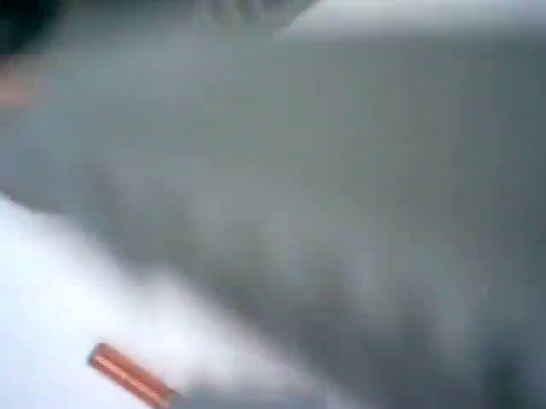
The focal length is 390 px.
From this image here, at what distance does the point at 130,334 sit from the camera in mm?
207

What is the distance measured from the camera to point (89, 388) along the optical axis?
18.7 cm

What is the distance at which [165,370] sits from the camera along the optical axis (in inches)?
7.79

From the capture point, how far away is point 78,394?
184mm

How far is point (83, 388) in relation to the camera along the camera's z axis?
18.7 cm
